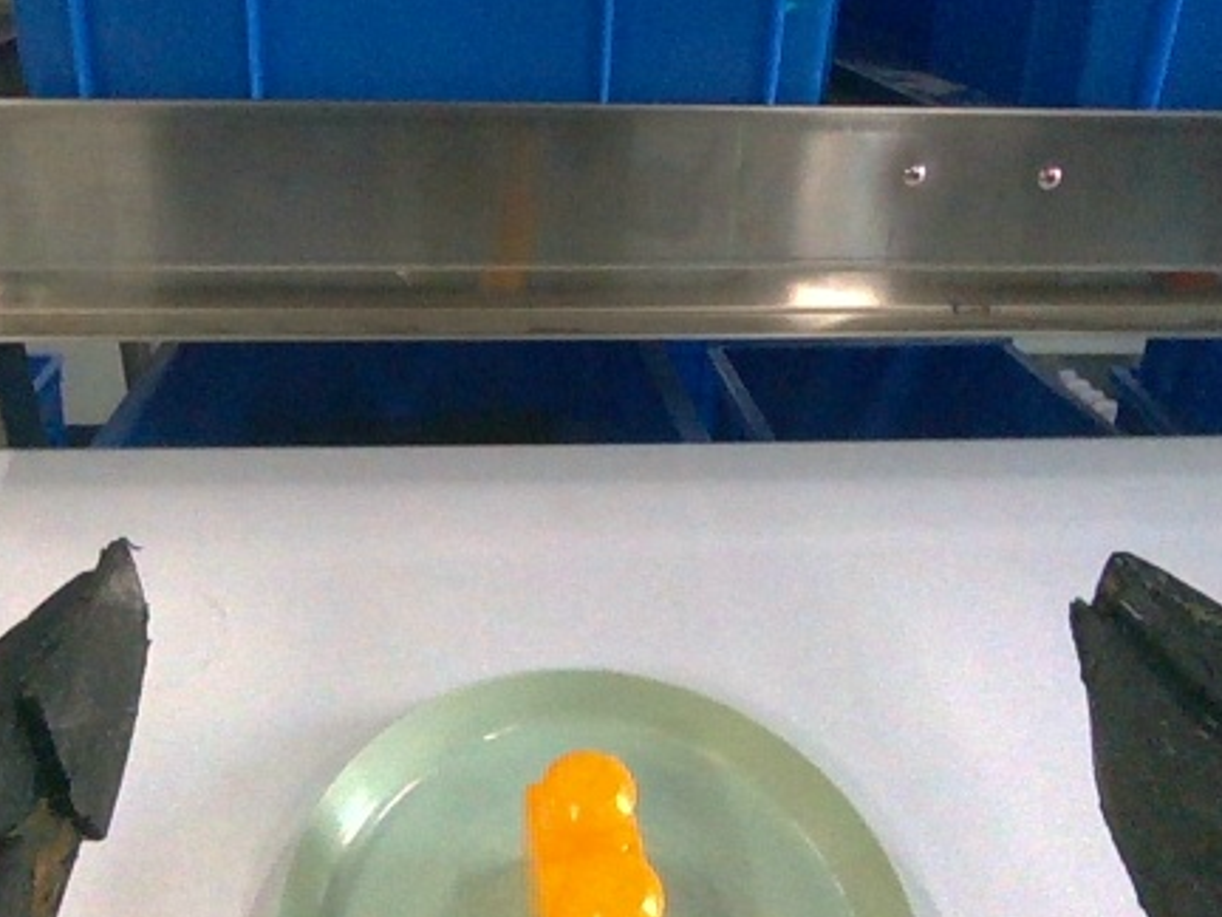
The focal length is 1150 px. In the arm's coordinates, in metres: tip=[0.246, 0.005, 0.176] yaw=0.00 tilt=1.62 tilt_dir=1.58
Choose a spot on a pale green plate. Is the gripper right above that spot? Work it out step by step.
Pale green plate: pixel (394, 870)
Where the gripper would land: below the image
Error right in the image: about -0.041 m
Error up in the image: about 0.157 m
Image right, in the arm's axes = (cos(yaw), sin(yaw)) = (cos(0.00), sin(0.00)) = (1.000, 0.000)
Image up, in the arm's axes = (-sin(yaw), cos(yaw)) = (0.000, 1.000)
Move = error right * image right + error up * image up = -0.041 * (1.000, 0.000) + 0.157 * (0.000, 1.000) = (-0.041, 0.157) m
Goal = tip + move = (0.246, 0.005) + (-0.041, 0.157) = (0.205, 0.162) m
Length of the move = sqrt((-0.041)^2 + 0.157^2) = 0.162 m
Lined up (within 0.02 m)? 0.162 >= 0.02, so no
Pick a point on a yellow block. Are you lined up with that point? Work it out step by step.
Yellow block: pixel (595, 881)
Where the gripper would land: below the image
Error right in the image: about 0.016 m
Error up in the image: about 0.122 m
Image right, in the arm's axes = (cos(yaw), sin(yaw)) = (cos(0.00), sin(0.00)) = (1.000, 0.000)
Image up, in the arm's axes = (-sin(yaw), cos(yaw)) = (0.000, 1.000)
Move = error right * image right + error up * image up = 0.016 * (1.000, 0.000) + 0.122 * (0.000, 1.000) = (0.016, 0.122) m
Goal = tip + move = (0.246, 0.005) + (0.016, 0.122) = (0.262, 0.127) m
Length of the move = sqrt(0.016^2 + 0.122^2) = 0.123 m
Lined up (within 0.02 m)? 0.123 >= 0.02, so no
